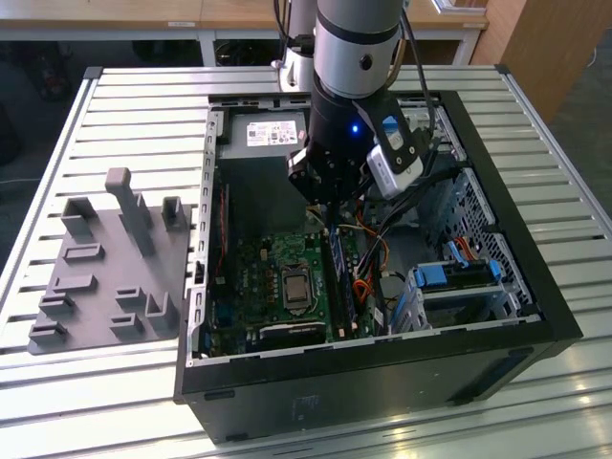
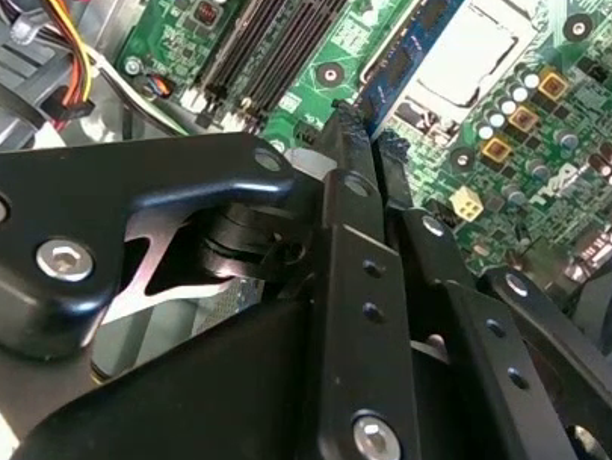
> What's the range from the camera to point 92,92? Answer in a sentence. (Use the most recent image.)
It's roughly 268 mm from the lens.
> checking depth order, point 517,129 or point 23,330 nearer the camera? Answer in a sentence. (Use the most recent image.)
That would be point 23,330.
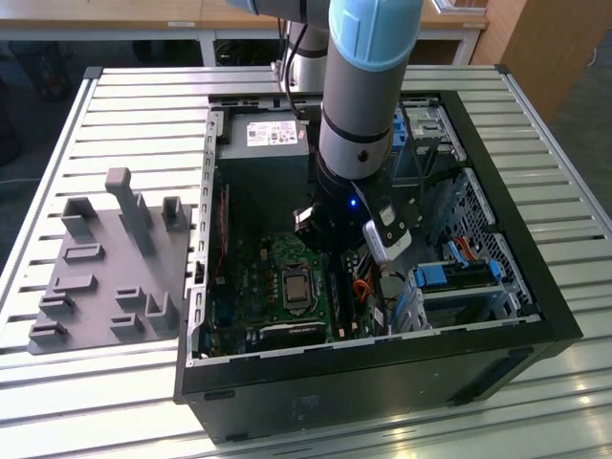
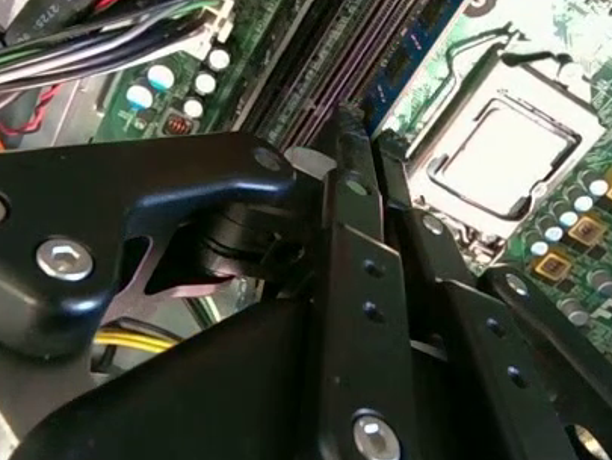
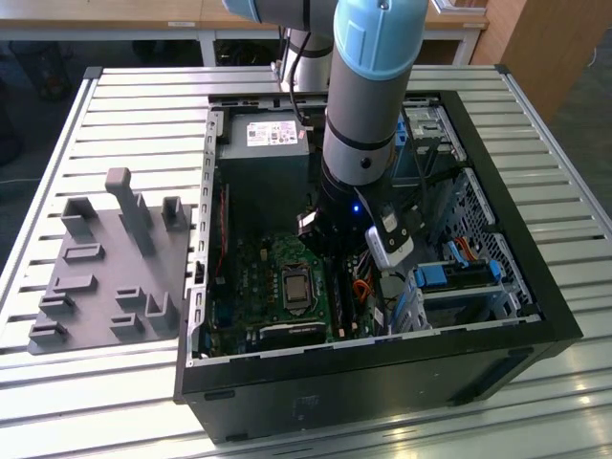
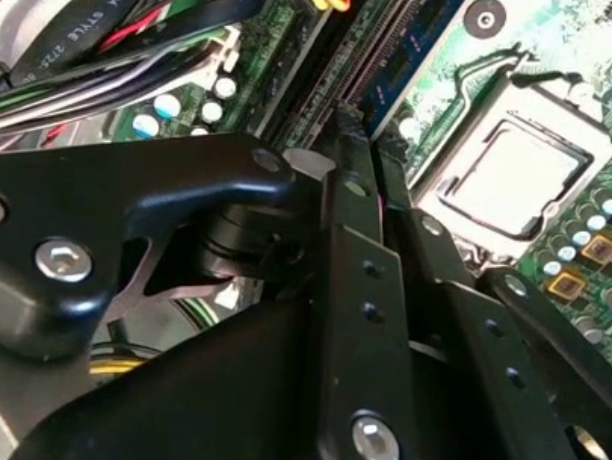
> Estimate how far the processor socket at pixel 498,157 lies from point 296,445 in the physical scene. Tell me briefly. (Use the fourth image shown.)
Just about 148 mm.
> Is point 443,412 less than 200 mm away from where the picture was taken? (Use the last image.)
Yes
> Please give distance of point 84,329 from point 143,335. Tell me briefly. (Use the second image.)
Approximately 242 mm.
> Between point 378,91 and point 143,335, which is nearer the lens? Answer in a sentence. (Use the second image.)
It looks like point 378,91 is nearer.
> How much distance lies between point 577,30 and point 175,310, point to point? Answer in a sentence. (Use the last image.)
I get 168 mm.
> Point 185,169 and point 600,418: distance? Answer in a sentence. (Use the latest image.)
The distance is about 78 mm.
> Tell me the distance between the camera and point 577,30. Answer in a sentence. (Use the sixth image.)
Point 577,30 sits about 168 mm away.
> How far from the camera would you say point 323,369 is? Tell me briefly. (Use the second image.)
Roughly 70 mm.
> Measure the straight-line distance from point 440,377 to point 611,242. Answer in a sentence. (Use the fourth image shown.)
It's about 160 mm.
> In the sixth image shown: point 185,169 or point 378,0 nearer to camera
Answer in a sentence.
It's point 185,169.
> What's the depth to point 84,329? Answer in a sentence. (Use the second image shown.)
Point 84,329 sits about 72 mm away.
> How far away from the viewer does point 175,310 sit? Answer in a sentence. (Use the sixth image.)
It's roughly 232 mm from the lens.
